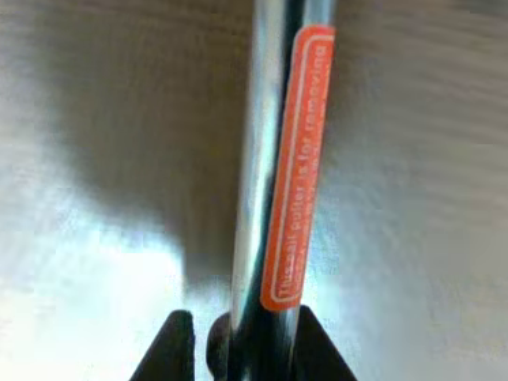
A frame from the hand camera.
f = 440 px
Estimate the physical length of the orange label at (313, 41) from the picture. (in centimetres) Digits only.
4.4
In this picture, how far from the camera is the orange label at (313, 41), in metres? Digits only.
0.064
